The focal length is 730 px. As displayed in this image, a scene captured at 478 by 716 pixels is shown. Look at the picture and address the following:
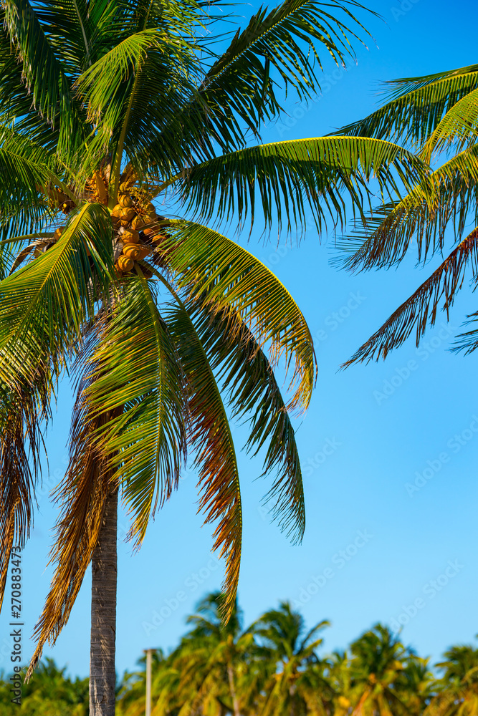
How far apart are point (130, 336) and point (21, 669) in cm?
456

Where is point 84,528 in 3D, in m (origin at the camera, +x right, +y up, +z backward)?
(-1.72, -1.90, -8.09)

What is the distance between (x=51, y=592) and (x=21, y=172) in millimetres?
4668

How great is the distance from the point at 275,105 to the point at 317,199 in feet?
5.24

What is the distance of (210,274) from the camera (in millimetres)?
7965

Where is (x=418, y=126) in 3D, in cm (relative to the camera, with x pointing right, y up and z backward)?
(251, 325, -1023)

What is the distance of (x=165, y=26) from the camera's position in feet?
26.8

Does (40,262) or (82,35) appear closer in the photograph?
(40,262)

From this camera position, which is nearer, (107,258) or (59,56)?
(107,258)

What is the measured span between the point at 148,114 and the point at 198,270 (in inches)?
77.0

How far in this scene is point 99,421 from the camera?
8.22m

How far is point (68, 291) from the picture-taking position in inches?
266

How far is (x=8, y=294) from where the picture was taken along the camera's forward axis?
644 centimetres

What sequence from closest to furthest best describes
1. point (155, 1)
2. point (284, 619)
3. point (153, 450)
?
point (153, 450)
point (155, 1)
point (284, 619)

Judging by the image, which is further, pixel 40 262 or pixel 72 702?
pixel 72 702

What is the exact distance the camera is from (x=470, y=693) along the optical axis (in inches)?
1344

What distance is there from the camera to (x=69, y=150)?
834 centimetres

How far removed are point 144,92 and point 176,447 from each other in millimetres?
3981

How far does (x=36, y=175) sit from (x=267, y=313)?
316 centimetres

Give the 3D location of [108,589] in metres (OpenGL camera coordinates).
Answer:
(-1.41, -2.50, -7.88)

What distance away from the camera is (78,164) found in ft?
27.3

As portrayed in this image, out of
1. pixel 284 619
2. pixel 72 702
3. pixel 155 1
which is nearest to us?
pixel 155 1

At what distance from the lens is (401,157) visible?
7.68 m
